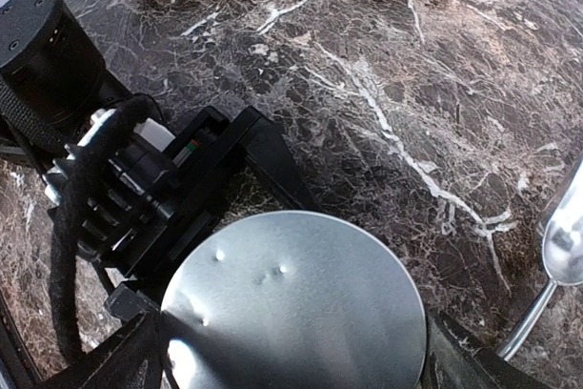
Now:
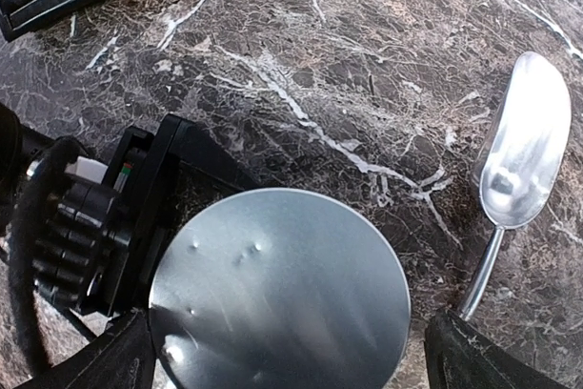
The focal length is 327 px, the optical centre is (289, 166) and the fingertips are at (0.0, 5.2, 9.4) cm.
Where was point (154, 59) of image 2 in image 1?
[252, 41]
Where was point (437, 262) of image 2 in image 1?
[484, 304]
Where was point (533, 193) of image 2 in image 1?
out of view
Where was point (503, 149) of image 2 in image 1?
[570, 207]
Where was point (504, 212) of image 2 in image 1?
[559, 268]
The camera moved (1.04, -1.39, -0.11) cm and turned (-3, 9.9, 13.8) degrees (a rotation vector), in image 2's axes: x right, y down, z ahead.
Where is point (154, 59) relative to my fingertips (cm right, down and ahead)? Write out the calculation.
Same point in image 1: (252, 41)
Lens distortion: too large to triangulate
Estimated depth ≈ 23.9 cm
Right of the camera ≈ -10.8 cm
Down from the camera ≈ -8.6 cm
Offset = (right, down, depth) - fingertips = (-10.8, -8.6, 23.9) - (0.0, 5.2, 9.4) = (-10.8, -13.8, 14.5) cm
Would the fingertips close on that exact spot? no
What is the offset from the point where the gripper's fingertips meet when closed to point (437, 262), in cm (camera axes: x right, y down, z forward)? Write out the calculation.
Same point in image 1: (484, 304)
Lens distortion: too large to triangulate
Estimated depth ≈ 19.4 cm
Right of the camera ≈ 9.8 cm
Down from the camera ≈ 6.3 cm
Offset = (right, down, depth) - fingertips = (9.8, 6.3, 19.4) - (0.0, 5.2, 9.4) = (9.8, 1.1, 10.0) cm
Would the fingertips close on that exact spot? no
